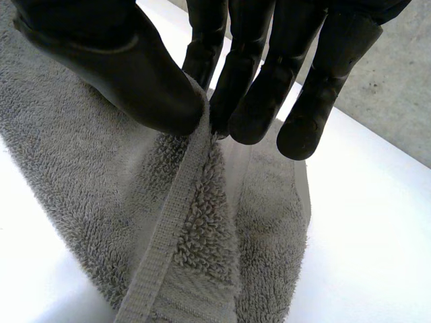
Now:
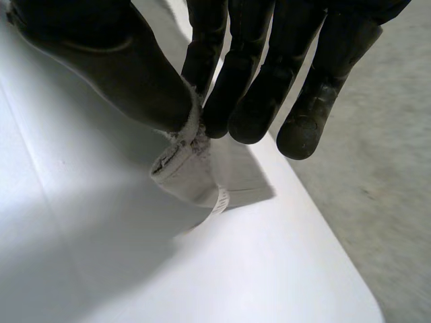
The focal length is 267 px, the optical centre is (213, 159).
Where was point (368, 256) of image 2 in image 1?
out of view
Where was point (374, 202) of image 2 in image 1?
out of view
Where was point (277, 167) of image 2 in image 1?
[370, 143]
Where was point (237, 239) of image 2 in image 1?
[392, 246]
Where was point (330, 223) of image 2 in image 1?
out of view
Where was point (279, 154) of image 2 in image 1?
[362, 127]
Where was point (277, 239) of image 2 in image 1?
[426, 227]
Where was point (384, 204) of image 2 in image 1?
out of view
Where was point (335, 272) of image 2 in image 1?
out of view
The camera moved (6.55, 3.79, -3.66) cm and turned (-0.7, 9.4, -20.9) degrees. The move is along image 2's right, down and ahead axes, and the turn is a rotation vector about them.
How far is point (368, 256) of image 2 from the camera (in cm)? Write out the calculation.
Same point in image 1: out of view, so can't triangulate
Depth by eye ~ 57.1 cm
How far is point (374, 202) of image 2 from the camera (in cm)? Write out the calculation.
Same point in image 1: out of view, so can't triangulate
Depth by eye ~ 55.5 cm
